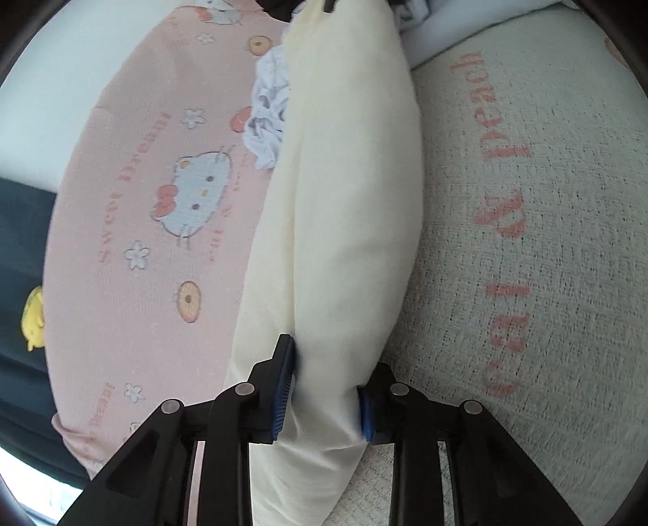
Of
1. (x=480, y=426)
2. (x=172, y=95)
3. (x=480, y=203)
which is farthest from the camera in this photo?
(x=172, y=95)

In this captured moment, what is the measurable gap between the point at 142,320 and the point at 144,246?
12.4 cm

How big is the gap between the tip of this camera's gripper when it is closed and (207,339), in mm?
245

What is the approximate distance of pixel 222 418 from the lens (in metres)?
0.058

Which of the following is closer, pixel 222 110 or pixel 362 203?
pixel 362 203

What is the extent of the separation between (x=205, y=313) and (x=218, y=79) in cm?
40.7

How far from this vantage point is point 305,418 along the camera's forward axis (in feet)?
0.304

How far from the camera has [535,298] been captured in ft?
0.198

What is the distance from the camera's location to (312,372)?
3.70 inches

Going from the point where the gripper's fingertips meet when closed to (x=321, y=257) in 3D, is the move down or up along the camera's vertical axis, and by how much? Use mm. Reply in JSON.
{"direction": "up", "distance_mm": 41}

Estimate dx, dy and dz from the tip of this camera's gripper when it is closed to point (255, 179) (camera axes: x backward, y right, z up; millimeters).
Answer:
(-163, -85, 155)

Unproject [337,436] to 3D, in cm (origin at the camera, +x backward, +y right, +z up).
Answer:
(-8.7, 0.6, -6.7)

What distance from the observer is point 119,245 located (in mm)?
318

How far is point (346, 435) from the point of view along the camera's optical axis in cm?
8.5

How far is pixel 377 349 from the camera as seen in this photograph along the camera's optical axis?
90mm

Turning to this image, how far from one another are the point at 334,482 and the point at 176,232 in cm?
37.4

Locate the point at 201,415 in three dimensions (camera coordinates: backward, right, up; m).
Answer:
(-0.063, -0.038, -0.045)

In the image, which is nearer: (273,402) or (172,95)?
(273,402)

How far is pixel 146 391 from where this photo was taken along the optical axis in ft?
1.143

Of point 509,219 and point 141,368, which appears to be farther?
point 141,368

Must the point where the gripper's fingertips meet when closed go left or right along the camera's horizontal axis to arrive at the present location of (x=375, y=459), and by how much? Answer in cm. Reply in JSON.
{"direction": "right", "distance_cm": 2.7}

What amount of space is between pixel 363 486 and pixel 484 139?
0.182 meters

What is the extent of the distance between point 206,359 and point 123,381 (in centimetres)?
24.3

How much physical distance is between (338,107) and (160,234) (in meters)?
0.360

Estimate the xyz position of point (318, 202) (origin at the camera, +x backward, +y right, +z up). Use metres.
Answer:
(-0.098, -0.002, 0.029)

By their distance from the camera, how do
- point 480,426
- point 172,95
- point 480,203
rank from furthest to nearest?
point 172,95 → point 480,203 → point 480,426

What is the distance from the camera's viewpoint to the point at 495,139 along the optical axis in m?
0.075
